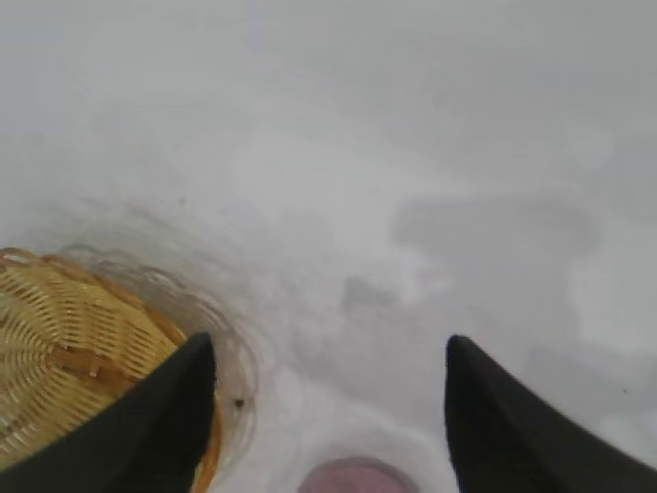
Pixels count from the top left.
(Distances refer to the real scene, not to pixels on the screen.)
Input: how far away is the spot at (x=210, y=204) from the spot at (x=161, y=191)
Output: 3.4 cm.
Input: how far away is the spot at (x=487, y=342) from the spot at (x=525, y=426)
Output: 17.3 cm.
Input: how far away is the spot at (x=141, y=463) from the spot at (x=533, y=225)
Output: 21.3 cm.
